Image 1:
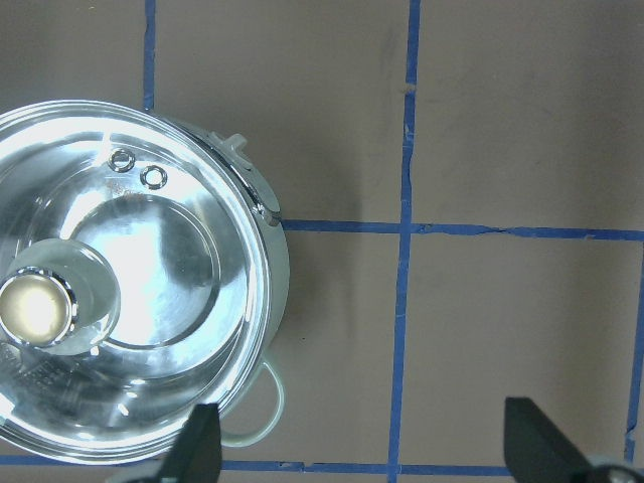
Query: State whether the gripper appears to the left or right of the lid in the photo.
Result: Right
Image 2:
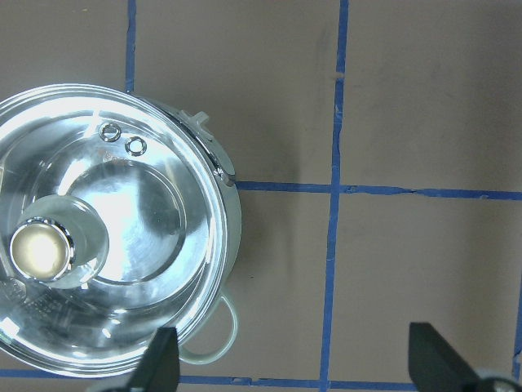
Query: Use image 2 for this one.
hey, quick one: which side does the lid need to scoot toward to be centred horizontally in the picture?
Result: Right
